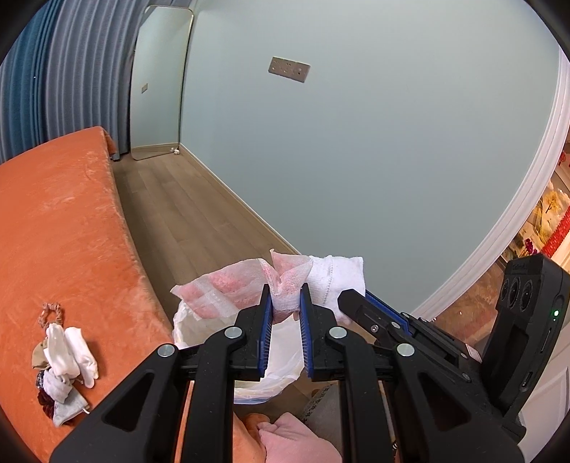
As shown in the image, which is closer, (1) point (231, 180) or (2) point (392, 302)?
(2) point (392, 302)

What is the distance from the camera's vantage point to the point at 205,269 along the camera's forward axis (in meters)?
1.014

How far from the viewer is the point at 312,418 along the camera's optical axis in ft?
1.510

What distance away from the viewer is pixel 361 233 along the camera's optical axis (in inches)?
35.45

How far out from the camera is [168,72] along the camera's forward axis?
4.349 ft

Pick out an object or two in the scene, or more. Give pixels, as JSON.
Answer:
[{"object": "white bag", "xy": [281, 362]}, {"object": "thin pink-and-white wipe", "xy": [230, 288]}, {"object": "orange bed", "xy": [57, 232]}]

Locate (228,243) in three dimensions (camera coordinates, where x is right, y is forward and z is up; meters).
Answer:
(-0.308, 1.184, -0.064)

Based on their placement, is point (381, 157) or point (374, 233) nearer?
point (381, 157)

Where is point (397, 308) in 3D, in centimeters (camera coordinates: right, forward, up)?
(51.1, 87.0, -35.0)

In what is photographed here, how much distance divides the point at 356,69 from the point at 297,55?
1.003 ft

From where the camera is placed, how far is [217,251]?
44.05 inches

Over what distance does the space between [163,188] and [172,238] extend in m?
0.506

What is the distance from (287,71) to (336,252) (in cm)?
89.8

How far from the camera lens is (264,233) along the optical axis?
129.3 cm

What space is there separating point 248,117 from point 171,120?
104.6 cm

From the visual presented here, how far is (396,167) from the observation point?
2.320ft

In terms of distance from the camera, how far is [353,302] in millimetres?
141
